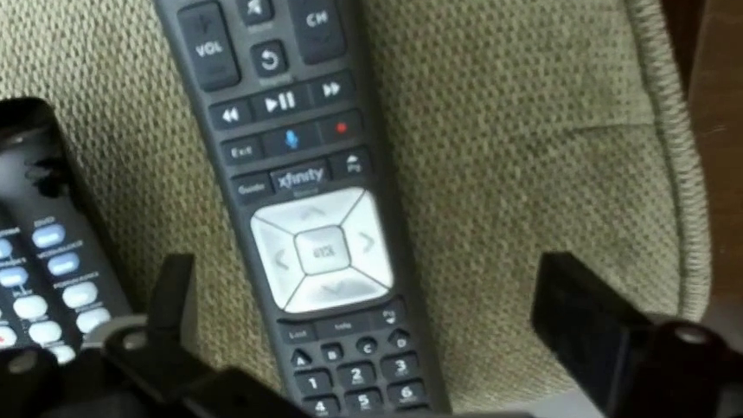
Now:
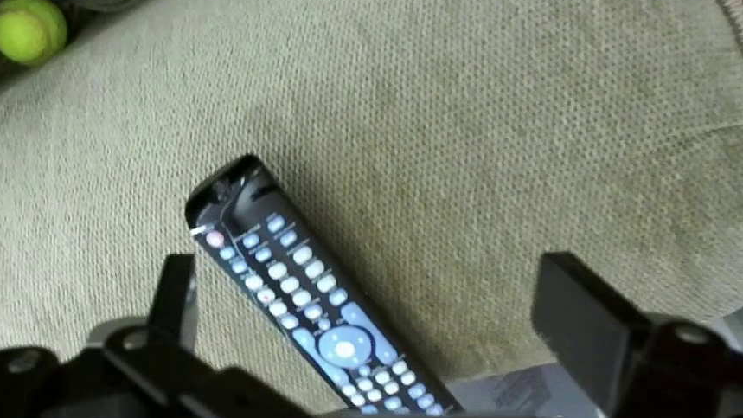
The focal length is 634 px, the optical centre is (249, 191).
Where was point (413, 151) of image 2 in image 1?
[141, 136]
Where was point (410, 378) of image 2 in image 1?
out of view
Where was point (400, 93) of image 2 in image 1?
[126, 43]
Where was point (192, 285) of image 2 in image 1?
on the gripper
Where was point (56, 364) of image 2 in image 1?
on the gripper
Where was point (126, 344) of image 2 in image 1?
on the gripper
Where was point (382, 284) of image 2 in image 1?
hidden
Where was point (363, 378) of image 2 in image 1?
out of view
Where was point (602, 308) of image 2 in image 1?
on the gripper
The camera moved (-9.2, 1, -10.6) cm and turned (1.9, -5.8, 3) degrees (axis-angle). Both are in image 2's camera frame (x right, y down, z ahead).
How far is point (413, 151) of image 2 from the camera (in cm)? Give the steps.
In image 1: (141, 136)
Lens distortion: small
Without the rotation = (141, 136) rotated by (-1.9, 5.8, -3) degrees = (204, 162)
Disparity in x = 204 − 413 = -209 px
Pixels from centre = 204 − 249 = -45 px
Depth = (focal length × move right − pixels from centre × move ahead) ÷ disparity = (634 × (-9.2) − (-45) × (-10.6)) ÷ (-209) = (-5832.8 − 477) ÷ (-209) = -6309.8 ÷ (-209) = 30.2 cm
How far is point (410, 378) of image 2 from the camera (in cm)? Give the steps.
In image 1: out of view, so can't triangulate
Estimated depth ≈ 31.3 cm
